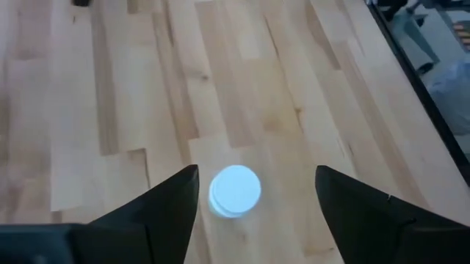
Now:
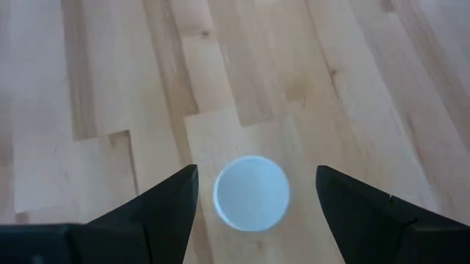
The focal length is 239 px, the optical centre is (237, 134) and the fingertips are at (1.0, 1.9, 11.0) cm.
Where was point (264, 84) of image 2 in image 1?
[248, 118]
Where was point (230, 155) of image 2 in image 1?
[222, 169]
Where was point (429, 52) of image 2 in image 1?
[364, 99]
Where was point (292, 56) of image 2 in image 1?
[269, 98]
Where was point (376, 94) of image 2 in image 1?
[327, 127]
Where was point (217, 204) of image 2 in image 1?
[212, 201]
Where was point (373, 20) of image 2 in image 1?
[326, 76]
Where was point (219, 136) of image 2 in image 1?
[214, 155]
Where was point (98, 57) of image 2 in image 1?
[121, 90]
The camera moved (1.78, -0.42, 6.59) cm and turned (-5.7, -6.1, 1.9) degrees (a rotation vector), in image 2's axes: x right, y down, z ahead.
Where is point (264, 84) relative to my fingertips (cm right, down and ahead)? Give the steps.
In image 1: (248, 118)
Lens distortion: small
Corrected for the turn = (248, 118) rotated by (5.7, 6.1, -1.9) degrees = (273, 93)
Disparity in x = 273 − 264 = 9 px, too small to triangulate
Depth by eye ≈ 20.5 cm
Right of the camera = (x − centre x) × depth ÷ focal length = (264 − 237) × 20.5 ÷ 239 = 2.3 cm
Down from the camera = (y − centre y) × depth ÷ focal length = (84 − 134) × 20.5 ÷ 239 = -4.3 cm
From the fingertips = (right, down, depth) − fingertips = (2.3, -4.3, 20.5) − (1.0, 1.9, 11.0) = (1.3, -6.2, 9.5) cm
Between the fingers? no
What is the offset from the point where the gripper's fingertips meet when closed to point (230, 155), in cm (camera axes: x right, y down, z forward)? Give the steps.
In image 1: (222, 169)
Lens distortion: small
Corrected for the turn = (222, 169) rotated by (5.7, 6.1, -1.9) degrees = (248, 145)
Disparity in x = 248 − 230 = 18 px
Pixels from centre = 248 − 237 = 11 px
Depth = (focal length × move right − pixels from centre × move ahead) ÷ disparity = (239 × 1.78 − 11 × 6.59) ÷ 18 = (425.42 − 72.49) ÷ 18 = 352.93 ÷ 18 = 19.6 cm
Right of the camera = (x − centre x) × depth ÷ focal length = (230 − 237) × 19.6 ÷ 239 = -0.6 cm
Down from the camera = (y − centre y) × depth ÷ focal length = (155 − 134) × 19.6 ÷ 239 = 1.7 cm
From the fingertips = (right, down, depth) − fingertips = (-0.6, 1.7, 19.6) − (1.0, 1.9, 11.0) = (-1.6, -0.2, 8.6) cm
Between the fingers? no
